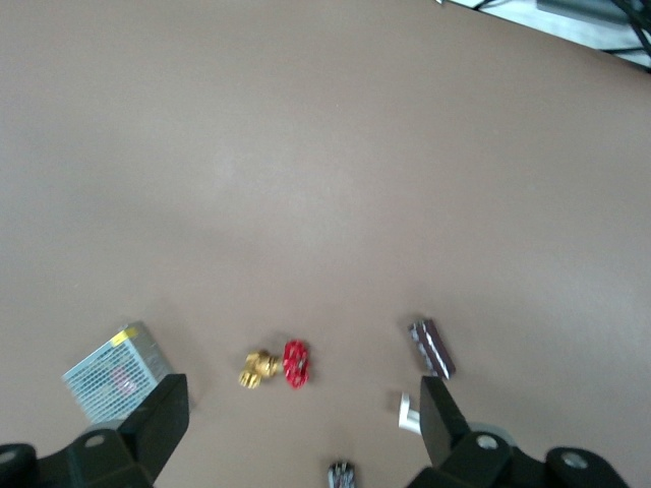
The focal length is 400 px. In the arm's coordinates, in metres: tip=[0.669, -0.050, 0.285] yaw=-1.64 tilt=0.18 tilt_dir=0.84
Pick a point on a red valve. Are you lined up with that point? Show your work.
Red valve: pixel (297, 362)
Going straight down, the gripper lands at: (357, 308)
Gap right in the image: about -0.062 m
Gap up in the image: about -0.053 m
Image right, in the arm's axes = (cos(yaw), sin(yaw)) = (cos(-1.64), sin(-1.64)) = (-0.069, -0.998)
Image up, in the arm's axes = (-sin(yaw), cos(yaw)) = (0.998, -0.069)
Move = gap right * image right + gap up * image up = -0.062 * (-0.069, -0.998) + (-0.053) * (0.998, -0.069) = (-0.049, 0.066) m
Goal = tip + move = (0.669, -0.050) + (-0.049, 0.066) = (0.620, 0.016) m
Length of the move = sqrt((-0.049)^2 + 0.066^2) = 0.082 m
Lined up (within 0.02 m)? 0.082 >= 0.02, so no
